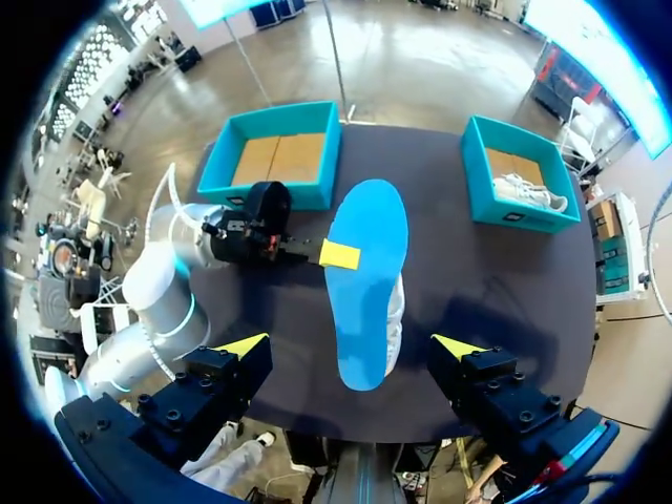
The camera depth at the point at [192, 327] is 26.7 cm.
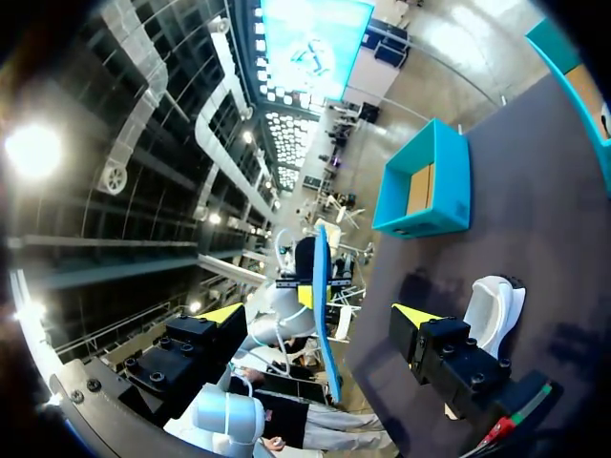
The camera depth at the point at [305, 378] is 287.4 cm.
